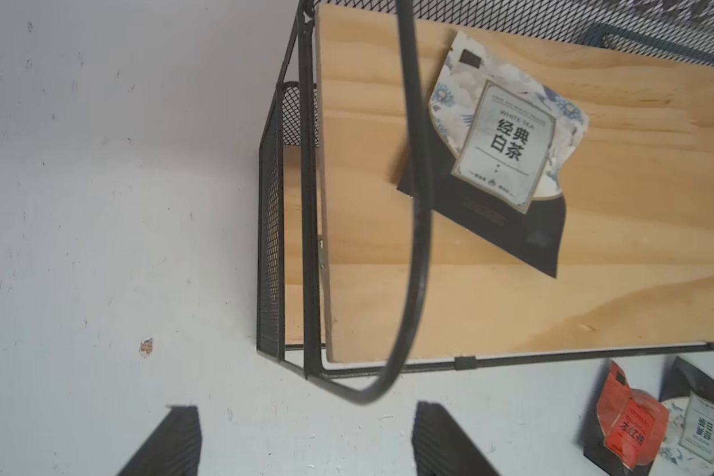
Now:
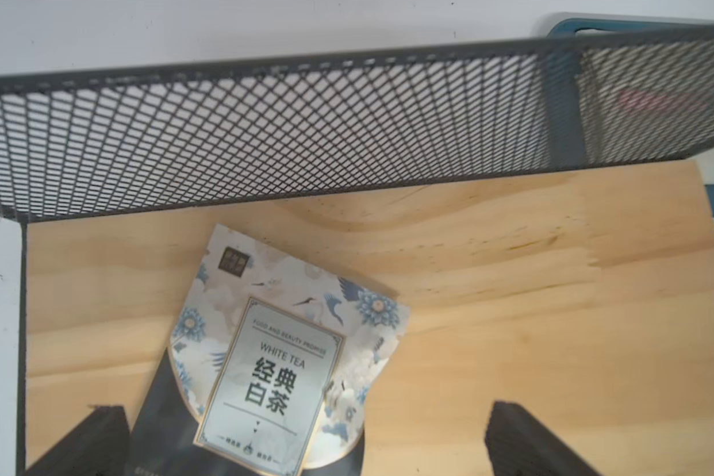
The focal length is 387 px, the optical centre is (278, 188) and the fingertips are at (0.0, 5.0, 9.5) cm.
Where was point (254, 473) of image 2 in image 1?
[497, 199]
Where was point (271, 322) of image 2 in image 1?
[505, 98]
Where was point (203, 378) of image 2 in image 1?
[457, 129]
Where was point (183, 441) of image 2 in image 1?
[444, 171]
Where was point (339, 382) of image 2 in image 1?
[554, 146]
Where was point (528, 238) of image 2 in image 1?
[652, 96]
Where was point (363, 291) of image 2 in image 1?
[559, 97]
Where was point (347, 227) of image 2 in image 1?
[537, 60]
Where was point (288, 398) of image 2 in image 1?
[523, 148]
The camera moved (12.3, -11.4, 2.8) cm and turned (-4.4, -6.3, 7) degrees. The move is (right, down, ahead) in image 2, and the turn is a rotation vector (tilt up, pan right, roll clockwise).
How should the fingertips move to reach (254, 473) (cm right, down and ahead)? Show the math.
Match in image 1: (497, 199)
Lens distortion: small
Without the rotation = (497, 199) rotated by (4.4, 6.3, -7) degrees = (556, 137)
Parallax in y = 137 - 473 = -336 px
Pixels from centre = 137 - 188 = -51 px
Depth = (focal length * move down - pixels from centre * move ahead) / parallax = (387 * (-11.4) - (-51) * 2.8) / (-336) = (-4411.8 - (-142.8)) / (-336) = -4269 / (-336) = 12.7 cm
Right of the camera ≈ -0.9 cm
Down from the camera ≈ 8.8 cm
Offset = (right, down, depth) - fingertips = (-0.9, 8.8, 12.7) - (0.0, 5.0, 9.5) = (-0.9, 3.8, 3.2) cm
Between the fingers? no
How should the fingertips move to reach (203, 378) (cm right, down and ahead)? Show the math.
Match in image 1: (457, 129)
Lens distortion: small
Without the rotation = (457, 129) rotated by (4.4, 6.3, -7) degrees = (504, 68)
Parallax in y = 68 - 378 = -310 px
Pixels from centre = 68 - 188 = -120 px
Depth = (focal length * move down - pixels from centre * move ahead) / parallax = (387 * (-11.4) - (-120) * 2.8) / (-310) = (-4411.8 - (-336)) / (-310) = -4075.8 / (-310) = 13.1 cm
Right of the camera ≈ -2.6 cm
Down from the camera ≈ 6.0 cm
Offset = (right, down, depth) - fingertips = (-2.6, 6.0, 13.1) - (0.0, 5.0, 9.5) = (-2.6, 1.0, 3.6) cm
Between the fingers? no
